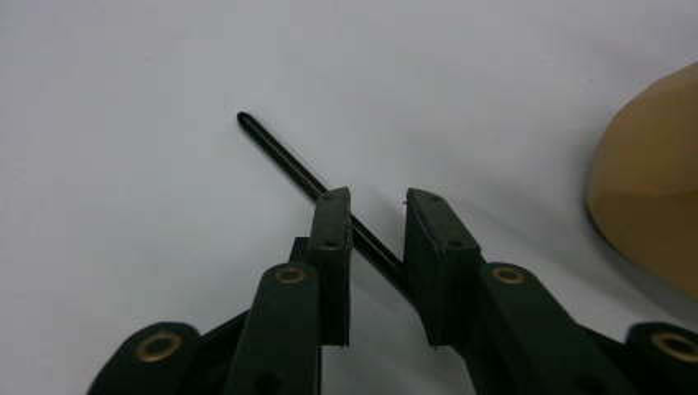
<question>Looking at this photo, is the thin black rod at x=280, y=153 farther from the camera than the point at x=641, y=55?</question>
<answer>no</answer>
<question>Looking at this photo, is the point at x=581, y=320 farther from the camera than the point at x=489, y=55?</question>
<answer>no</answer>
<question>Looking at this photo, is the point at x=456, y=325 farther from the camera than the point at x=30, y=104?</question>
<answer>no</answer>
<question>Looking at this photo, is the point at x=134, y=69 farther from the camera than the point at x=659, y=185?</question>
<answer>yes</answer>
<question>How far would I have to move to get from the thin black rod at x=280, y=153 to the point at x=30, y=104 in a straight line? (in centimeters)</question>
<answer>9.8</answer>
